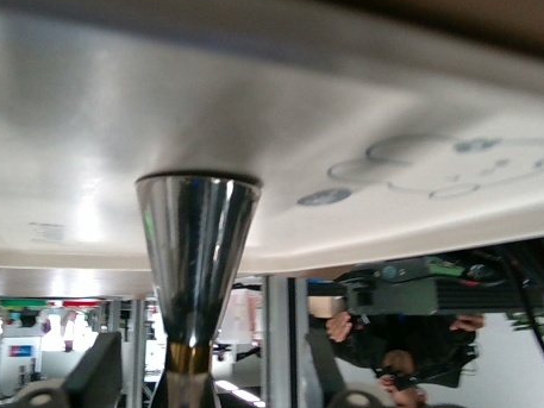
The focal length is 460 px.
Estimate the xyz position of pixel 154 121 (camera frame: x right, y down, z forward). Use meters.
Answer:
(-0.025, -0.017, 0.096)

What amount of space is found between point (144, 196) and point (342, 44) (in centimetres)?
9.3

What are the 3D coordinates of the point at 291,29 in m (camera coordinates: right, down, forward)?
(0.003, -0.025, 0.065)

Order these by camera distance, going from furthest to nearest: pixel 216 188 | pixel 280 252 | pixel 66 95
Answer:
1. pixel 280 252
2. pixel 216 188
3. pixel 66 95

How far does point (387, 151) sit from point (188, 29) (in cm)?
7.0

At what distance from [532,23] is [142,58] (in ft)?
0.19

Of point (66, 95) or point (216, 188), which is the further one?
point (216, 188)

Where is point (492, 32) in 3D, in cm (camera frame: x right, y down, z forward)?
(3.3, -2.6, 7.1)

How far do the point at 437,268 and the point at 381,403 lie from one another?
0.29m

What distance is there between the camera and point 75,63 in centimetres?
7.1

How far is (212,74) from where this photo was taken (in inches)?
2.99

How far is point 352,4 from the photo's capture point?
0.203 feet

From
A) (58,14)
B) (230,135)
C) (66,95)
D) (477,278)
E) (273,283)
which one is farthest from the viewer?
(273,283)

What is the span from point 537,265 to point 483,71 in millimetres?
259

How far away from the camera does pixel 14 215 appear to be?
18.9 cm

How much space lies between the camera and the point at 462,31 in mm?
70

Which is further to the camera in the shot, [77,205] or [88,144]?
[77,205]

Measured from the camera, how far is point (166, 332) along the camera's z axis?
146 mm

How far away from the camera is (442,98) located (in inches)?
3.46

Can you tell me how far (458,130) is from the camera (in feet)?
0.34

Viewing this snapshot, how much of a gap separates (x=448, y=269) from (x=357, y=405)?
29.4 cm

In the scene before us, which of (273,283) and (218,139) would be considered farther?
(273,283)

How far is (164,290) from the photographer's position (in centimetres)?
14.5
